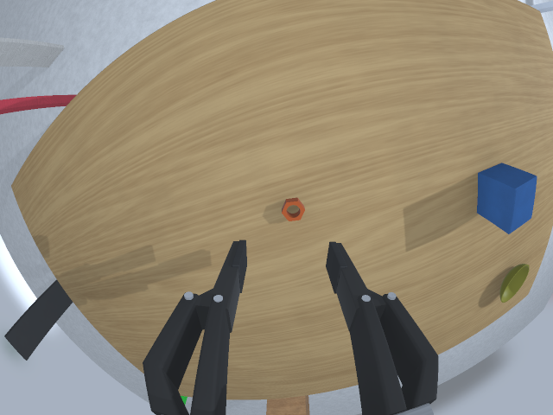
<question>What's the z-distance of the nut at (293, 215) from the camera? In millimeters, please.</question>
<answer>212 millimeters.</answer>
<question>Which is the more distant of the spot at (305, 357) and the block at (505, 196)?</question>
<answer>The spot at (305, 357).</answer>
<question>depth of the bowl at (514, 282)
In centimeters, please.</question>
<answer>25.6 centimeters.</answer>
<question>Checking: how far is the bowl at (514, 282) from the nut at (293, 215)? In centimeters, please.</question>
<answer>51.8 centimeters.</answer>
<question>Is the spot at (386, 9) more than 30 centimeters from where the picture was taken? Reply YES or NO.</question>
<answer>NO.</answer>
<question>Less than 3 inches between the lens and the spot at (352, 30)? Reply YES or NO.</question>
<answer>NO.</answer>
